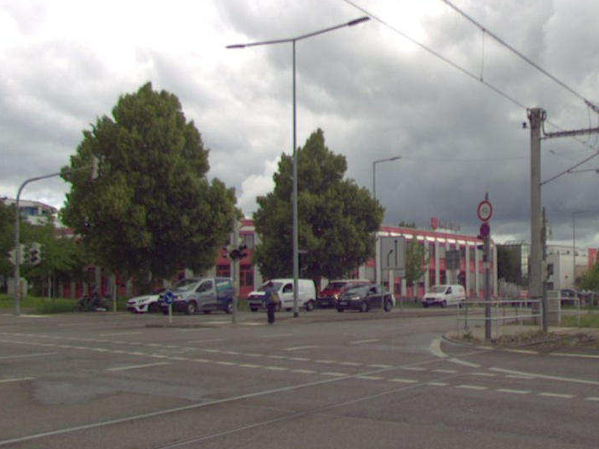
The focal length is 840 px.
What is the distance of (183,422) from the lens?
11468 millimetres

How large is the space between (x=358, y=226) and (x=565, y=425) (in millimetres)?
50200

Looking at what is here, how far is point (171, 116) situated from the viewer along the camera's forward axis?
5115cm

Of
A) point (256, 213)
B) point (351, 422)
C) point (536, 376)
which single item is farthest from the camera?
point (256, 213)

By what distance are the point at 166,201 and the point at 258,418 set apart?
122 feet

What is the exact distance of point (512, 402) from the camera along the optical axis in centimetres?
1268

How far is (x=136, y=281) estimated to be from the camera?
50.6 metres

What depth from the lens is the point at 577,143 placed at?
100 ft

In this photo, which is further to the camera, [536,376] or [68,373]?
[68,373]

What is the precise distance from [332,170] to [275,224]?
6460 mm

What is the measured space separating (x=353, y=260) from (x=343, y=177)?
19.5ft

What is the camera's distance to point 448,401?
1319 cm

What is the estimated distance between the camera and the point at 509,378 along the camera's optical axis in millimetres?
16483

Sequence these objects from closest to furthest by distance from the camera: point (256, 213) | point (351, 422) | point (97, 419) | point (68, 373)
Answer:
point (351, 422), point (97, 419), point (68, 373), point (256, 213)

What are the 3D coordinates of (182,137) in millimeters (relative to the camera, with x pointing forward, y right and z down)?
(49370, -6563, -4791)

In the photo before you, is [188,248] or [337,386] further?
[188,248]

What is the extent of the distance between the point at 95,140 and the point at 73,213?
4.31 meters

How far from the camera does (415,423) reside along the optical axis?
10.9 meters

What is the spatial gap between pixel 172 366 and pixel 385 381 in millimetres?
6398

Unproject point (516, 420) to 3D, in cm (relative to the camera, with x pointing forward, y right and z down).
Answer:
(1080, 287, 252)

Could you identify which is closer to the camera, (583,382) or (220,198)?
(583,382)

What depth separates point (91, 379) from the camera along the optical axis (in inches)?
706

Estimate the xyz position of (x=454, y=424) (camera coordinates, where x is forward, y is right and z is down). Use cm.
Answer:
(1083, 205, 255)
